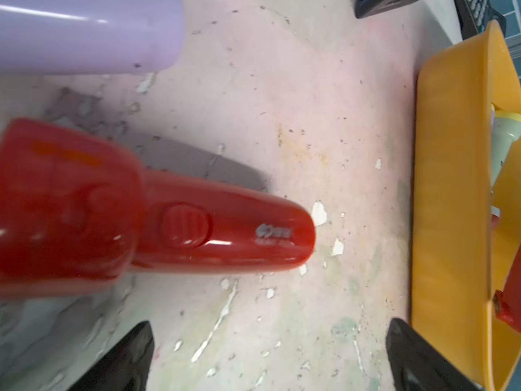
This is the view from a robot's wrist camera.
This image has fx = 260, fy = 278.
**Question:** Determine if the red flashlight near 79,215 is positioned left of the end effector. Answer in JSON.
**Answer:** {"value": true}

